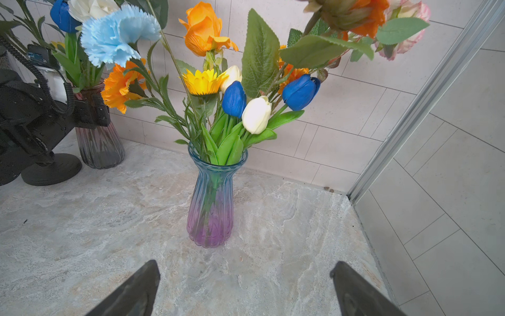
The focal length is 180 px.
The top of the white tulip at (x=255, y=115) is 32 centimetres above the countertop.
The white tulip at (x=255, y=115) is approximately 3 centimetres in width.
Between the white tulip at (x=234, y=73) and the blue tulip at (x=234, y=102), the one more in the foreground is the blue tulip.
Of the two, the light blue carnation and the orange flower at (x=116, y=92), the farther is the orange flower.
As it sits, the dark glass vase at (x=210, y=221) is 20 centimetres tall.
